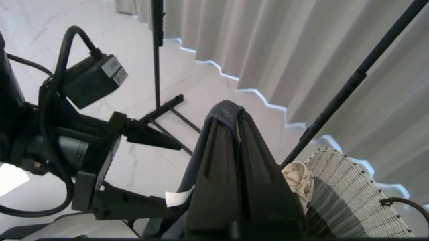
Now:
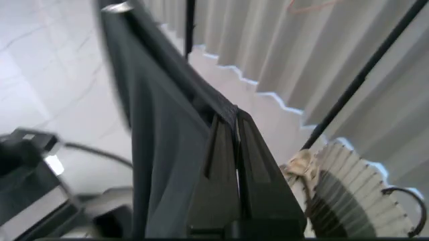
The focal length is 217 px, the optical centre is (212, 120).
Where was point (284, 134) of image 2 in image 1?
[268, 133]
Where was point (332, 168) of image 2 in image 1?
[323, 174]
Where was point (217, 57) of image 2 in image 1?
[195, 51]
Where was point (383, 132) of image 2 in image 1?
[371, 129]
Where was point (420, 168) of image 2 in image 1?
[407, 165]
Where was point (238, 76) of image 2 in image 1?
[218, 71]
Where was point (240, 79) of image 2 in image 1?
[220, 74]
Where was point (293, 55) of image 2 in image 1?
[276, 48]
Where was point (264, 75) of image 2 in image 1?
[246, 70]
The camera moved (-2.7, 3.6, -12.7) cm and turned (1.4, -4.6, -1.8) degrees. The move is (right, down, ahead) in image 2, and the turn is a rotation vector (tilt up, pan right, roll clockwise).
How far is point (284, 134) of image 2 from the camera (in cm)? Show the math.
Match in image 1: (268, 133)
Lens distortion: small
Corrected for the turn = (268, 133) rotated by (-1.4, 4.6, 1.8) degrees = (287, 141)
Shift in y = 141 - 134 = 7 px, too small to triangulate
Depth by eye ≈ 142.2 cm
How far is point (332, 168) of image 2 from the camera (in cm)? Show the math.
Match in image 1: (323, 174)
Lens distortion: small
Corrected for the turn = (323, 174) rotated by (-1.4, 4.6, 1.8) degrees = (345, 186)
Shift in y = 186 - 168 = 18 px
Pixels from centre = 186 - 120 = 66 px
Depth = (focal length × move down - pixels from centre × move ahead) / shift = (217 × 3.6 - 66 × (-12.7)) / 18 = (781.2 - (-838.2)) / 18 = 1619.4 / 18 = 90.0 cm
